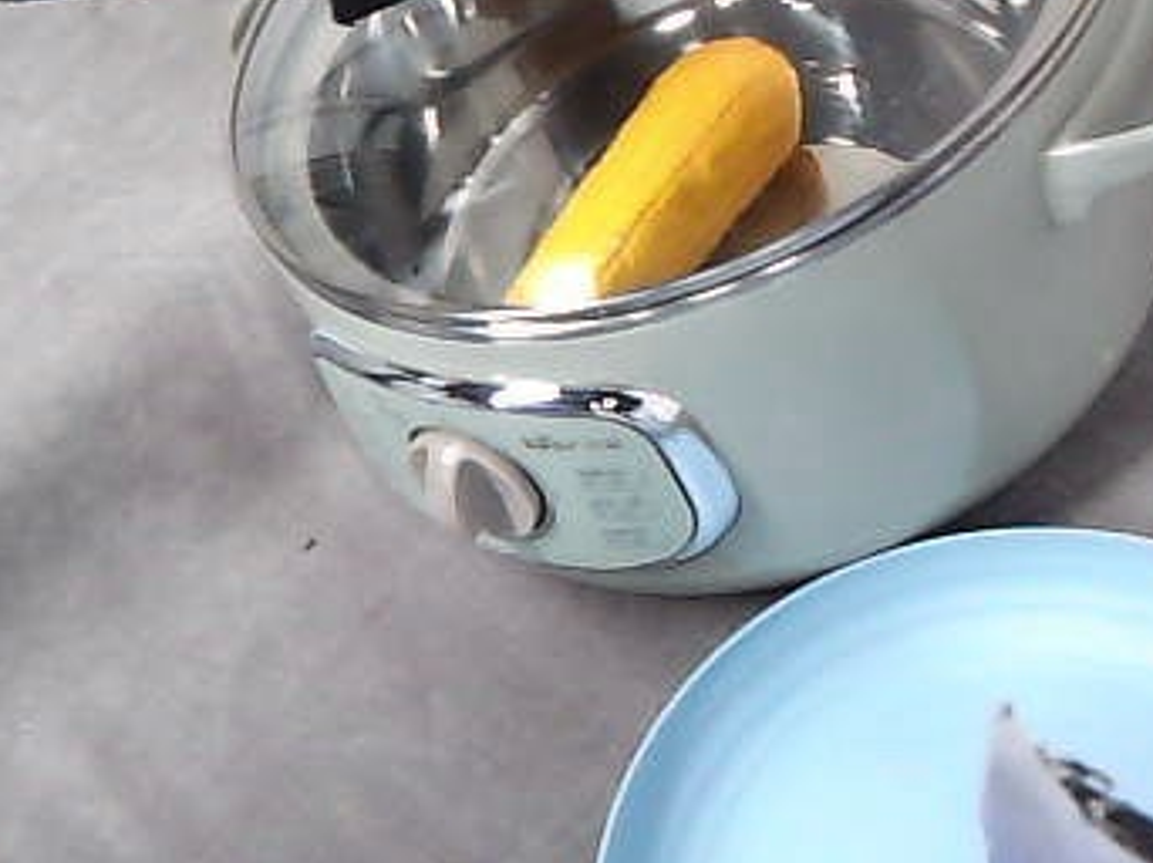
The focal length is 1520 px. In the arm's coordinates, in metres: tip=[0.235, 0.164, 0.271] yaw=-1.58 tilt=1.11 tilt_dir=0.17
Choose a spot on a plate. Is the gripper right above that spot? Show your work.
Plate: pixel (884, 837)
Going straight down, the gripper lands: below the image
Error right in the image ≈ 0.024 m
Error up in the image ≈ 0.112 m
Image right, in the arm's axes = (cos(yaw), sin(yaw)) = (cos(-1.58), sin(-1.58)) = (-0.009, -1.000)
Image up, in the arm's axes = (-sin(yaw), cos(yaw)) = (1.000, -0.009)
Move = error right * image right + error up * image up = 0.024 * (-0.009, -1.000) + 0.112 * (1.000, -0.009) = (0.112, -0.025) m
Target = tip + move = (0.235, 0.164) + (0.112, -0.025) = (0.347, 0.139) m
Distance to move = sqrt(0.112^2 + (-0.025)^2) = 0.115 m
Lined up (within 0.02 m)? 0.115 >= 0.02, so no
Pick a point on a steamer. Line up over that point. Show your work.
Steamer: pixel (884, 362)
Going straight down, the gripper lands: below the image
Error right in the image ≈ 0.047 m
Error up in the image ≈ 0.181 m
Image right, in the arm's axes = (cos(yaw), sin(yaw)) = (cos(-1.58), sin(-1.58)) = (-0.009, -1.000)
Image up, in the arm's axes = (-sin(yaw), cos(yaw)) = (1.000, -0.009)
Move = error right * image right + error up * image up = 0.047 * (-0.009, -1.000) + 0.181 * (1.000, -0.009) = (0.181, -0.049) m
Target = tip + move = (0.235, 0.164) + (0.181, -0.049) = (0.416, 0.115) m
Distance to move = sqrt(0.181^2 + (-0.049)^2) = 0.188 m
Lined up already (within 0.02 m)? 0.188 >= 0.02, so no
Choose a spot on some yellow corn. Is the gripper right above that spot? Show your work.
Yellow corn: pixel (665, 160)
Going straight down, the gripper lands: below the image
Error right in the image ≈ 0.002 m
Error up in the image ≈ 0.285 m
Image right, in the arm's axes = (cos(yaw), sin(yaw)) = (cos(-1.58), sin(-1.58)) = (-0.009, -1.000)
Image up, in the arm's axes = (-sin(yaw), cos(yaw)) = (1.000, -0.009)
Move = error right * image right + error up * image up = 0.002 * (-0.009, -1.000) + 0.285 * (1.000, -0.009) = (0.285, -0.005) m
Target = tip + move = (0.235, 0.164) + (0.285, -0.005) = (0.520, 0.159) m
Distance to move = sqrt(0.285^2 + (-0.005)^2) = 0.285 m
Lined up (within 0.02 m)? 0.285 >= 0.02, so no
